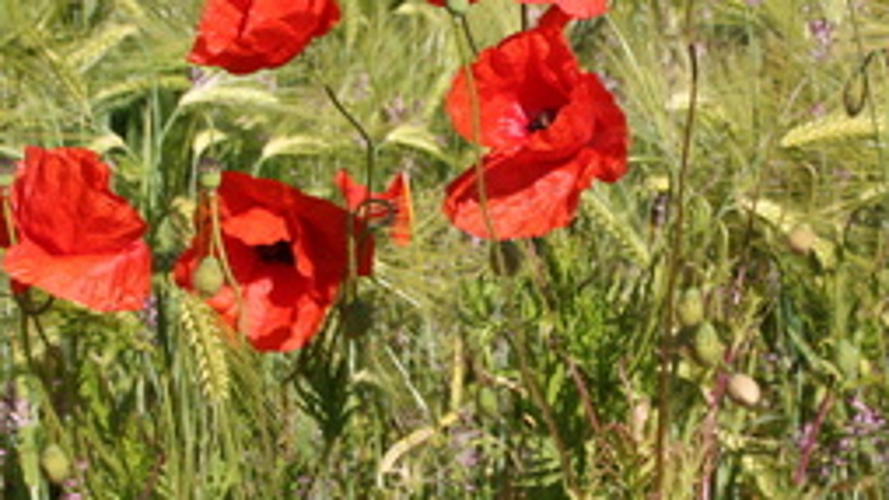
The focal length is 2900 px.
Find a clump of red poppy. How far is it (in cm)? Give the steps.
Location: (533, 134)
Endpoints: (505, 236), (561, 15)
Size in pixels = sqrt((561 - 505)^2 + (236 - 15)^2) = 228 px
Physical size ≈ 8.5 cm
Distance from the camera = focal length * physical size / size in pixels = 2900 * 8.5 / 228 = 108.1 cm
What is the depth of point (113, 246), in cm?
109.0
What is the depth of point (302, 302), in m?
1.11
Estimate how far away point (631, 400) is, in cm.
115.7
